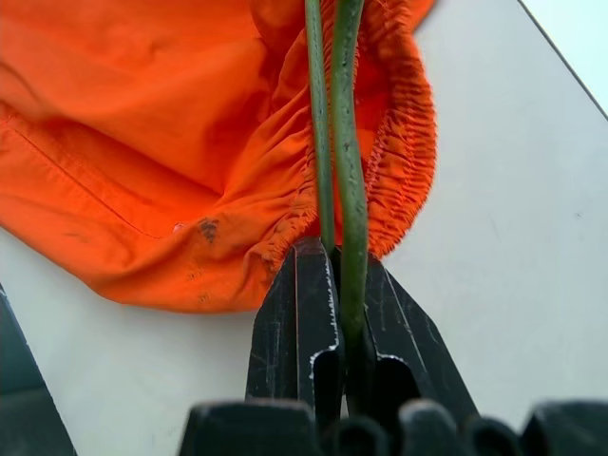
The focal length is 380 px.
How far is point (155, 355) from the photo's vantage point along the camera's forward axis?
16.7 cm

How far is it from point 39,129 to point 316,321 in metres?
0.175

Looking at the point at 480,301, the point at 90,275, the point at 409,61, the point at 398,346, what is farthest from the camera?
the point at 480,301

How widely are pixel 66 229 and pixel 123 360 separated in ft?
0.203

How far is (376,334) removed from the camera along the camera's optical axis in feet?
0.201

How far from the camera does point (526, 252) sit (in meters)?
0.227

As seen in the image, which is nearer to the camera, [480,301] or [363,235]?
[363,235]

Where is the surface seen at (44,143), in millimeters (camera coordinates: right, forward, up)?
(-116, 169, 38)

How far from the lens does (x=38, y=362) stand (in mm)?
158

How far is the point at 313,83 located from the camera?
0.097 m

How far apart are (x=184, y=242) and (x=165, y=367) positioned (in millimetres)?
73

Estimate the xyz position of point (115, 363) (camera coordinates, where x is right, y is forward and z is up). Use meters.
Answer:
(-0.080, 0.163, -0.060)

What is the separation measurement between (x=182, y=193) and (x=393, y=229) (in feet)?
0.338

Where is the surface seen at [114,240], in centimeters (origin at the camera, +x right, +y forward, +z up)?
(-7.8, 15.7, -0.6)

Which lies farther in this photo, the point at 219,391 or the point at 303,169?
the point at 219,391

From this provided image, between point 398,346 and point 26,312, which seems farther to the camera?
point 26,312

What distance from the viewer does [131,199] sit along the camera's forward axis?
168 millimetres

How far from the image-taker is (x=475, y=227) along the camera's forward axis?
0.225 m

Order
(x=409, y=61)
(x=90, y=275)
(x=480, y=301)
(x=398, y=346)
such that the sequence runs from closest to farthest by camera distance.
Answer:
(x=398, y=346), (x=409, y=61), (x=90, y=275), (x=480, y=301)

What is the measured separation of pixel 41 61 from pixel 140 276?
118 millimetres

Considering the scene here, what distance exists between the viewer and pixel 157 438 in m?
0.159

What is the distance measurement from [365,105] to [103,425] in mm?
163

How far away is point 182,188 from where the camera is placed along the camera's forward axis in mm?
168
